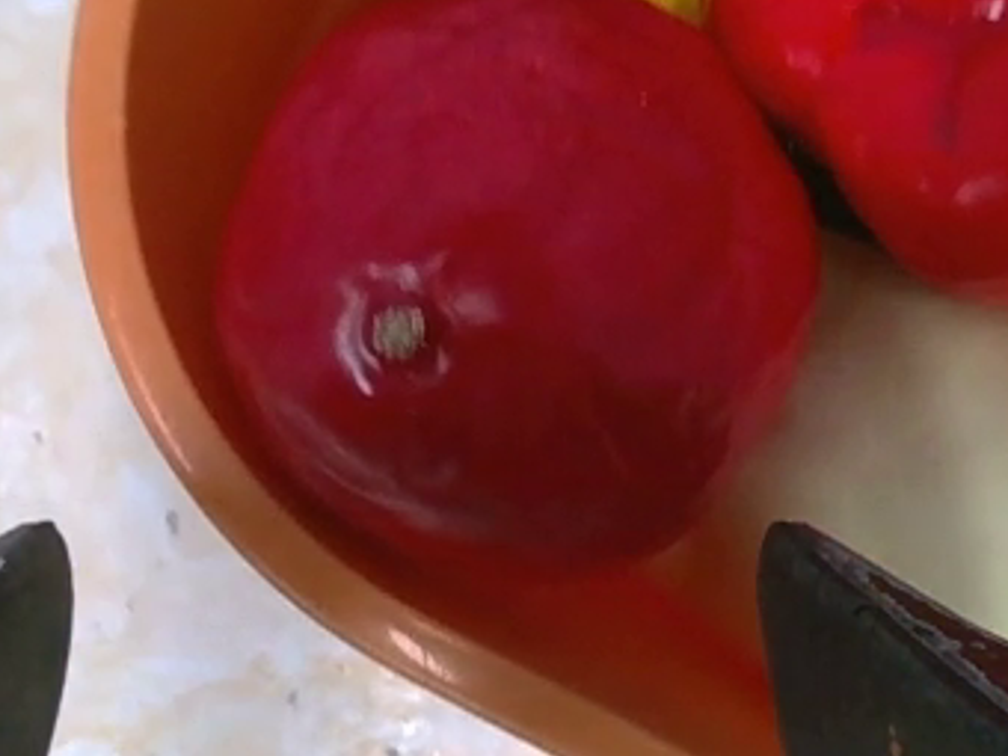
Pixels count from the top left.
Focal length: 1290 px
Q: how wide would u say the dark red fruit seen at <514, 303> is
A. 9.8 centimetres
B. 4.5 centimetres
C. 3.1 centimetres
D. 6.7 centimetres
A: D
